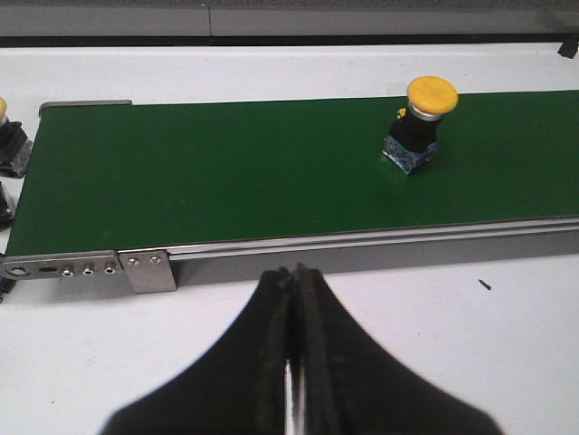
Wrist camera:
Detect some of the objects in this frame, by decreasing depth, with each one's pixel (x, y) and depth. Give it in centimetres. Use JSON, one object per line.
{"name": "black plastic part", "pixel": [13, 138], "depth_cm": 40.8}
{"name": "green metal drawer slide board", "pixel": [201, 177], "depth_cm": 36.1}
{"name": "black plastic part", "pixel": [415, 134], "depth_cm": 35.2}
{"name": "black plastic part", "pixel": [353, 385], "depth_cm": 6.8}
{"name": "black plastic part", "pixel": [237, 387], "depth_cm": 6.6}

